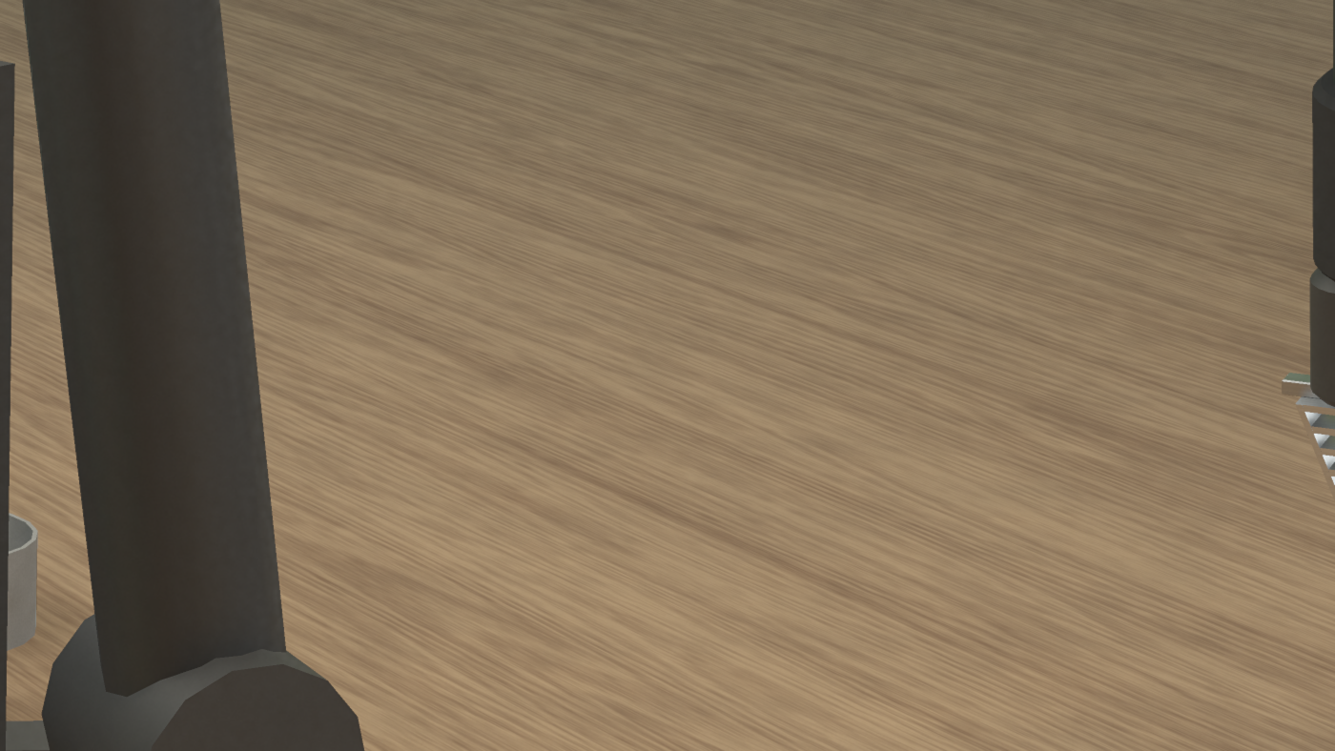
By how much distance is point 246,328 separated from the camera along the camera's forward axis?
123.2 cm

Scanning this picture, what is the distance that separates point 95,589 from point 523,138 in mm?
1674

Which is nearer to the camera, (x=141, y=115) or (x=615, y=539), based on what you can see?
(x=141, y=115)

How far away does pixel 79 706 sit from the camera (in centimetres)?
127.3

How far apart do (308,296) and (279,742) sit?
1186mm

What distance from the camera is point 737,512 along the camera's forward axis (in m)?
2.04

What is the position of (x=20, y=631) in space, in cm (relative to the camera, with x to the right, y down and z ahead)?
(-28.0, 11.1, 177.9)

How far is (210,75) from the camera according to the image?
1200 millimetres

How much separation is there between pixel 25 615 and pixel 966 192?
3.809ft

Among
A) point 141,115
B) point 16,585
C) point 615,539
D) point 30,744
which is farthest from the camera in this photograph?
point 615,539

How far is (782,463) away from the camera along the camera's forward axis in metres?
2.13

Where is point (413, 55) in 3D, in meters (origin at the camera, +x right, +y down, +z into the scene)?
(-0.198, -0.249, 3.197)

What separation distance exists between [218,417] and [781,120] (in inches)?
71.74

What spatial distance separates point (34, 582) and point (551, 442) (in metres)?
0.42

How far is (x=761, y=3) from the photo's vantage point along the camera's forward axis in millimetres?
3526

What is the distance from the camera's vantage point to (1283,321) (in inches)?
98.11

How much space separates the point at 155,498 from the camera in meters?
1.23

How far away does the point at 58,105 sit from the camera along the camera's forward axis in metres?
1.19

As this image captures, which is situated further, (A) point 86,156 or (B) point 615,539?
(B) point 615,539

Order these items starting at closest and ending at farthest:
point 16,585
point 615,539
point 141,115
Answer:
1. point 141,115
2. point 16,585
3. point 615,539

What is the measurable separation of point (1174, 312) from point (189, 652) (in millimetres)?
1344

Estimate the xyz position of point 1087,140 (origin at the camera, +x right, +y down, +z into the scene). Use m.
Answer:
(0.308, -0.172, 3.011)
